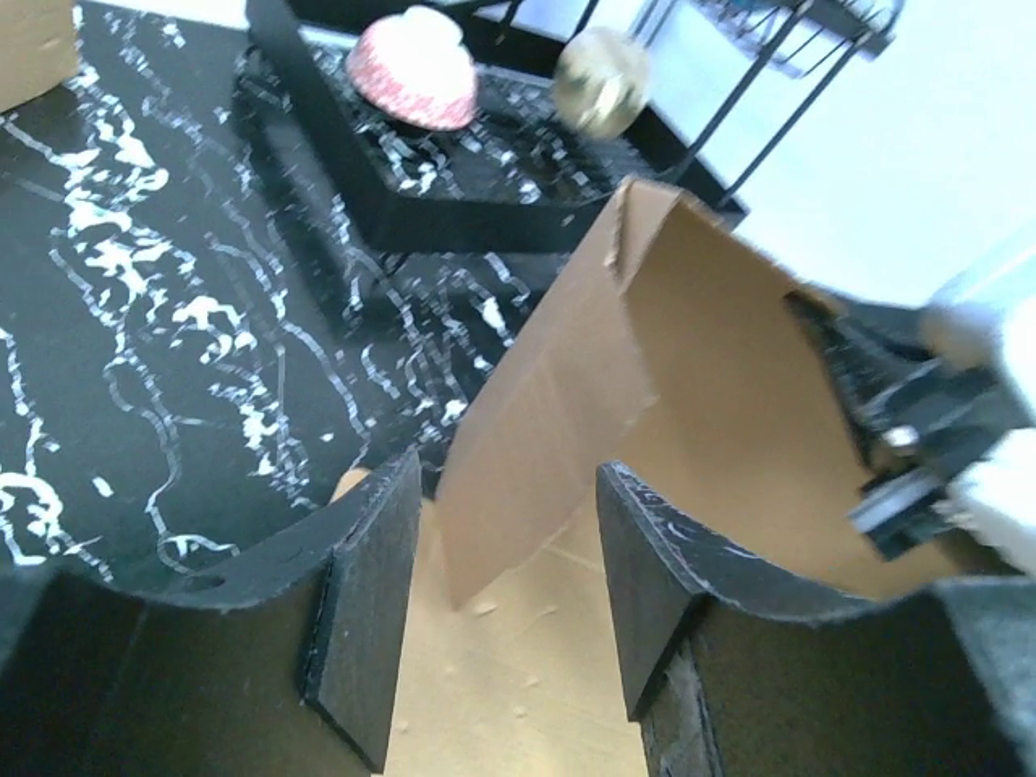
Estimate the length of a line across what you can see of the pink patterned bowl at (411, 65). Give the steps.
True size ≈ 10.4 cm
Edge pixels: (361, 37), (477, 95)
Apparent size = √((477 - 361)² + (95 - 37)²) = 130 px
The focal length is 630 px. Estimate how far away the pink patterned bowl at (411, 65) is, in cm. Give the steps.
Depth = focal length × true size / apparent size = 630 × 10.4 / 130 = 50.4 cm
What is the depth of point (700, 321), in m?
0.277
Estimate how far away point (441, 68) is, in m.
0.517
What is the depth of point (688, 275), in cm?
25.6
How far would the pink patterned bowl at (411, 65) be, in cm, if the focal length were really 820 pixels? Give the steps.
Depth = focal length × true size / apparent size = 820 × 10.4 / 130 = 65.6 cm
